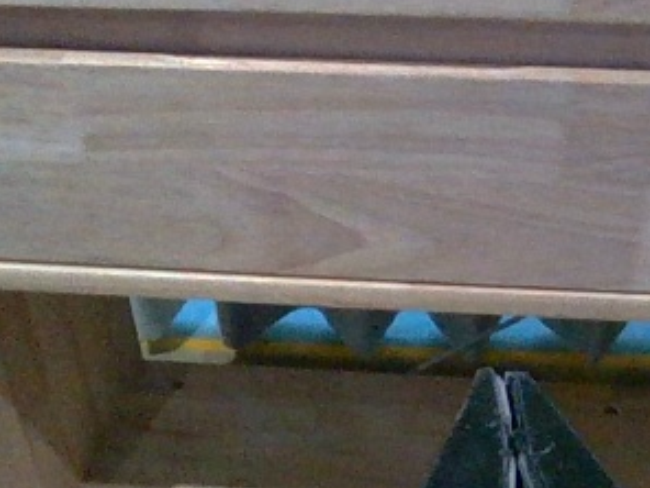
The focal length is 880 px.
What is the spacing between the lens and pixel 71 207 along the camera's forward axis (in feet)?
1.646

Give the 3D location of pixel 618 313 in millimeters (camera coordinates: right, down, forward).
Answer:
(165, 39, 480)

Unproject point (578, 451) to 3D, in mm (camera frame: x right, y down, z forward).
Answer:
(24, 20, 82)

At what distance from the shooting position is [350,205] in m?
0.469

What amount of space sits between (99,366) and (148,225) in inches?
15.38

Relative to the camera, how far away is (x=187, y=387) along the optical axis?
0.922 meters

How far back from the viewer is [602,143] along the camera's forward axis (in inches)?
16.68

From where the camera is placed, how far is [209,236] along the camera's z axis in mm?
497

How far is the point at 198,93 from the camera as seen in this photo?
1.463ft

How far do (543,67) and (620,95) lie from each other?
3.9 centimetres

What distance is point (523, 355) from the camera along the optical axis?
93.5 centimetres

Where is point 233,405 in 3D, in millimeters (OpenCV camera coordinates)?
(-89, 161, 897)

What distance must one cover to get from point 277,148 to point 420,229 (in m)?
0.087

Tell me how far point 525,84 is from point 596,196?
7.4 cm

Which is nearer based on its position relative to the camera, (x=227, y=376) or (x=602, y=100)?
(x=602, y=100)

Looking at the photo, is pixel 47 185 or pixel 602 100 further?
pixel 47 185

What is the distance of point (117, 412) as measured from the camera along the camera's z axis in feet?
2.940

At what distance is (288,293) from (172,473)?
389 mm

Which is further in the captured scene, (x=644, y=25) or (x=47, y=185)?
(x=47, y=185)

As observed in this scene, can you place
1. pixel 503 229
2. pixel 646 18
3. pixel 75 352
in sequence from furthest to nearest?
pixel 75 352 > pixel 503 229 > pixel 646 18

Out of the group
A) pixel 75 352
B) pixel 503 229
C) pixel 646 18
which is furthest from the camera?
pixel 75 352

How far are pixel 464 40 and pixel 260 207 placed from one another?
0.144 m

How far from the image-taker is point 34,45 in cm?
45.8
